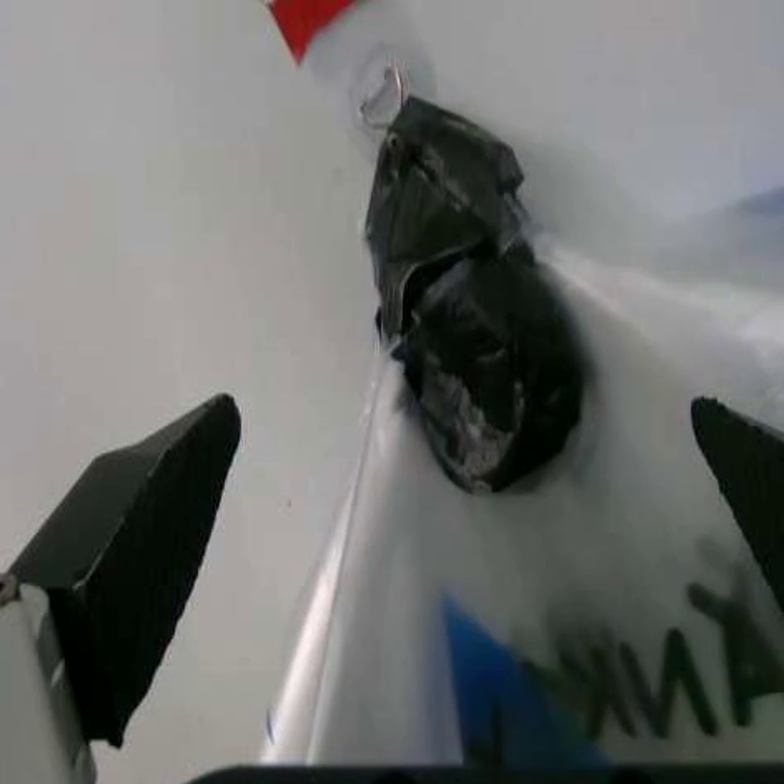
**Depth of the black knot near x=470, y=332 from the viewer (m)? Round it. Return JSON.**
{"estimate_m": 0.19}

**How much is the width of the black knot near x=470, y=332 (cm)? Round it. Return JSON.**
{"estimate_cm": 6}

